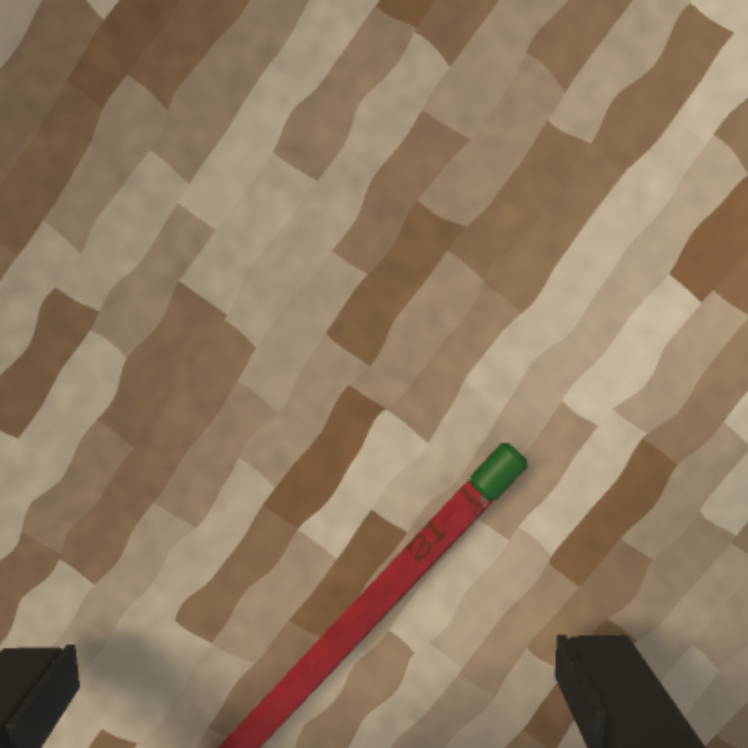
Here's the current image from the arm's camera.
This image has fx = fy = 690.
In the left-right direction, the spot at (465,570) is displaced from the claw by 0.033 m to the right.
Projected onto the approach axis, the distance from the fingertips to the pencil at (358,620) comes to 0.008 m.
In end-effector coordinates, the vertical delta from the gripper's pointing axis to the pencil at (358,620) is 0.004 m up.
Projected onto the approach axis, the distance from the fingertips to the spot at (676,505) comes to 0.016 m.
